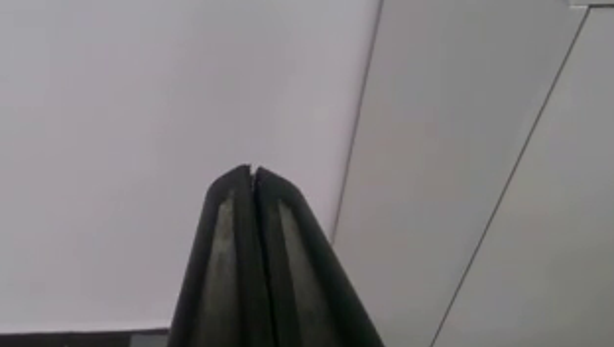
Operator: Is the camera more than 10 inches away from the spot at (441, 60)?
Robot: yes
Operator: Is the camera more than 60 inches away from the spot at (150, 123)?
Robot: no
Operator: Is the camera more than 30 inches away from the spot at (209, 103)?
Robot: no
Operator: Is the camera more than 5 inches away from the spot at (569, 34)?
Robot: yes
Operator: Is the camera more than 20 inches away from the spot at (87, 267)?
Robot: yes
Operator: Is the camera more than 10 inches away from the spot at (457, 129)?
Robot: yes
